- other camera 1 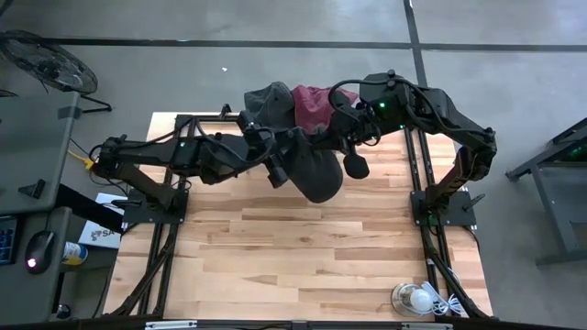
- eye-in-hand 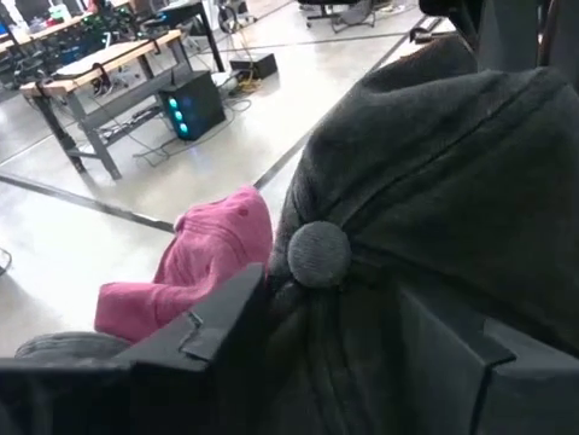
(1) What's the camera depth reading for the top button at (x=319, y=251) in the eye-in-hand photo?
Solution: 10 centimetres
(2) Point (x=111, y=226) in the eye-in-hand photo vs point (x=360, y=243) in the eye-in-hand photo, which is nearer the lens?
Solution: point (x=360, y=243) in the eye-in-hand photo
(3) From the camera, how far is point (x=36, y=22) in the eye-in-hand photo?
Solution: 399 centimetres
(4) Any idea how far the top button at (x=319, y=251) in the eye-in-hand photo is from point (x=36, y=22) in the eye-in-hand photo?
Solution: 511 centimetres
